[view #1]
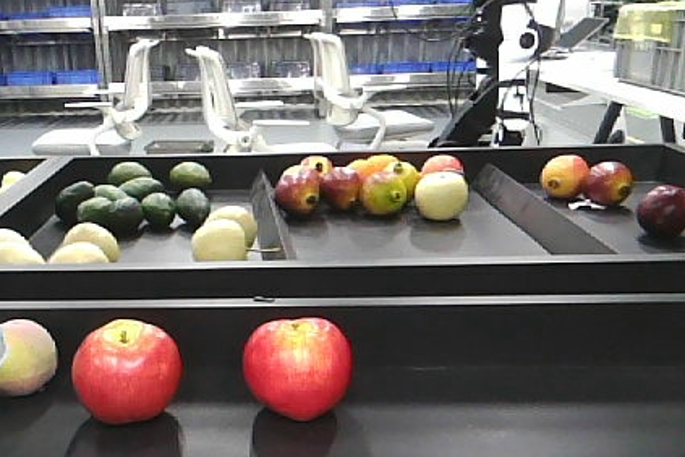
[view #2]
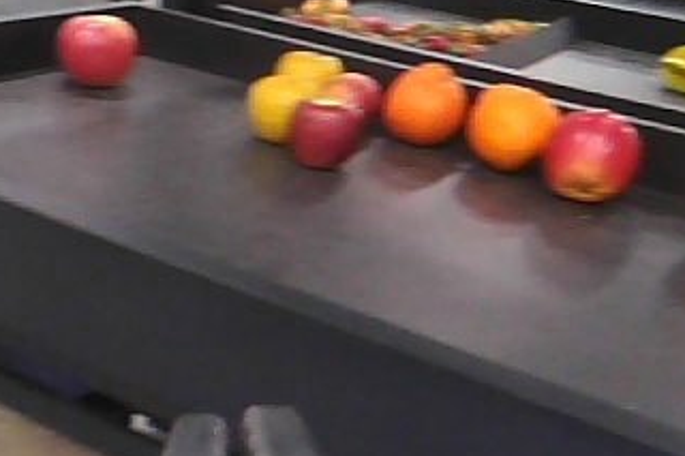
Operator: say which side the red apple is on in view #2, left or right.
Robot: right
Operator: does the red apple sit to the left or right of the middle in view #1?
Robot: left
